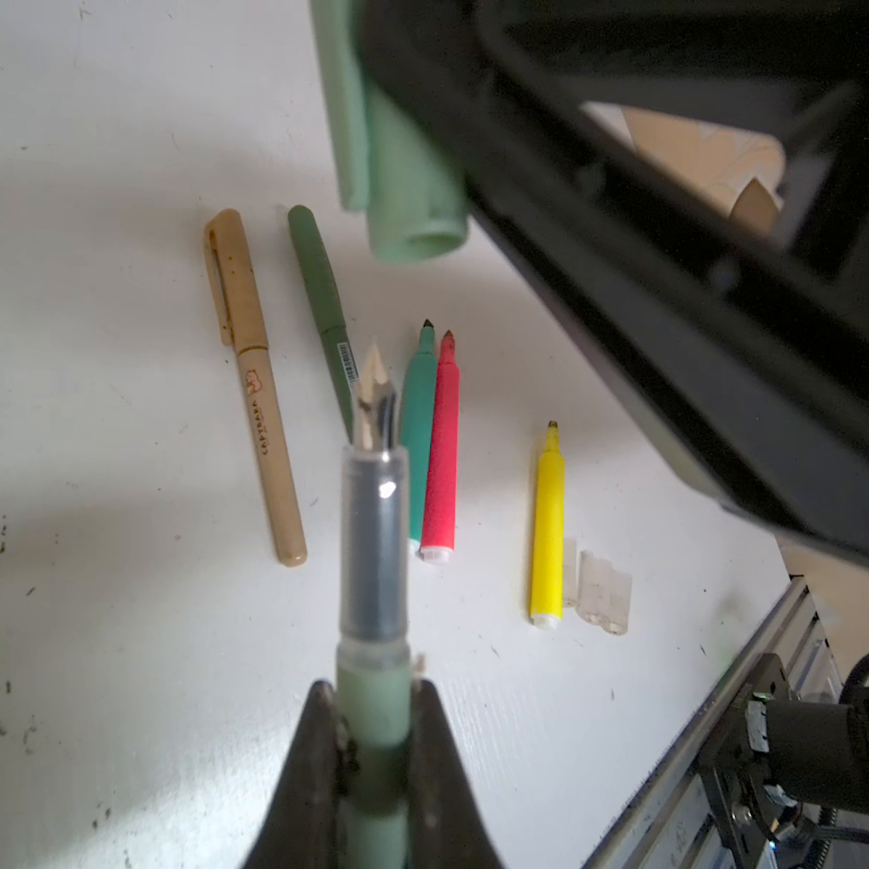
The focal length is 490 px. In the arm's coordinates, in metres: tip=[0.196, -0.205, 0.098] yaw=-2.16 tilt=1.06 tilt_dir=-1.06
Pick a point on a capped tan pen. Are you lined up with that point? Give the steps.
Capped tan pen: pixel (254, 384)
Going straight down, the gripper lands at: (207, 692)
Gap right in the picture ≈ 0.000 m
Gap up in the picture ≈ 0.100 m
Picture right, in the arm's axes = (cos(yaw), sin(yaw)) = (cos(-2.16), sin(-2.16)) = (-0.556, -0.831)
Picture up, in the arm's axes = (-sin(yaw), cos(yaw)) = (0.831, -0.556)
Move = gap right · picture right + gap up · picture up = 0.000 · (-0.556, -0.831) + 0.100 · (0.831, -0.556) = (0.083, -0.056) m
Target = tip + move = (0.196, -0.205) + (0.083, -0.056) = (0.279, -0.261) m
Distance to move = √(0.083² + (-0.056)²) = 0.100 m
Lined up (within 0.02 m)? 0.100 ≥ 0.02, so no
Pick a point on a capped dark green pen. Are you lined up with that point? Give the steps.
Capped dark green pen: pixel (321, 301)
Going straight down, the gripper lands at: (207, 692)
Gap right in the picture ≈ 0.027 m
Gap up in the picture ≈ 0.149 m
Picture right, in the arm's axes = (cos(yaw), sin(yaw)) = (cos(-2.16), sin(-2.16)) = (-0.556, -0.831)
Picture up, in the arm's axes = (-sin(yaw), cos(yaw)) = (0.831, -0.556)
Move = gap right · picture right + gap up · picture up = 0.027 · (-0.556, -0.831) + 0.149 · (0.831, -0.556) = (0.109, -0.105) m
Target = tip + move = (0.196, -0.205) + (0.109, -0.105) = (0.305, -0.310) m
Distance to move = √(0.109² + (-0.105)²) = 0.151 m
Lined up (within 0.02 m)? 0.151 ≥ 0.02, so no
